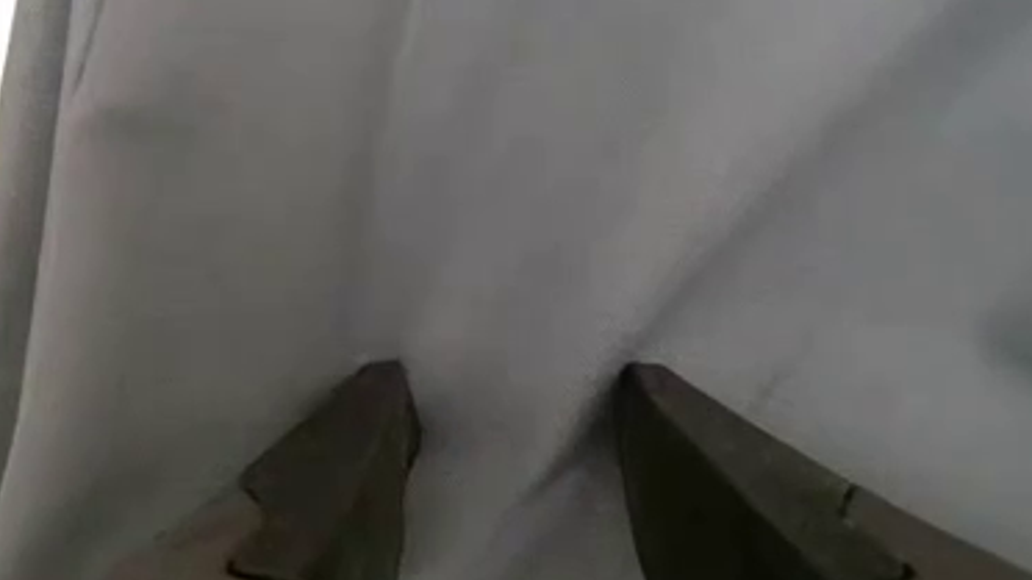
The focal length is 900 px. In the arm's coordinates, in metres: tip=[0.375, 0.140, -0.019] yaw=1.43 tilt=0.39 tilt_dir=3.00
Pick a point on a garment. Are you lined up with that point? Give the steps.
Garment: pixel (509, 378)
Spot straight below the gripper: (508, 408)
Gap right in the image ≈ -0.001 m
Gap up in the image ≈ 0.004 m
Image right, in the arm's axes = (cos(yaw), sin(yaw)) = (cos(1.43), sin(1.43)) = (0.140, 0.990)
Image up, in the arm's axes = (-sin(yaw), cos(yaw)) = (-0.990, 0.140)
Move = gap right × image right + gap up × image up = -0.001 × (0.140, 0.990) + 0.004 × (-0.990, 0.140) = (-0.004, 0.000) m
Target = tip + move = (0.375, 0.140) + (-0.004, 0.000) = (0.371, 0.140) m
Length of the move = √((-0.004)² + 0.000²) = 0.004 m
Lined up (within 0.02 m)? 0.004 < 0.02, so yes
